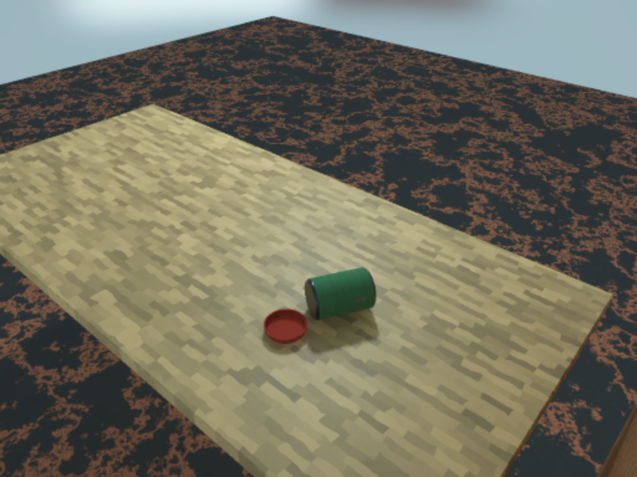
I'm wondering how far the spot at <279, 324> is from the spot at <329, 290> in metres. 0.11 m
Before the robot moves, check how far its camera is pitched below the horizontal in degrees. 35 deg
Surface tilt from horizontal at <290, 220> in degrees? 0 deg
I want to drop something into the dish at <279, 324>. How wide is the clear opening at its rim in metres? 0.07 m
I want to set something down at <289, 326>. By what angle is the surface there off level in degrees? 0 deg
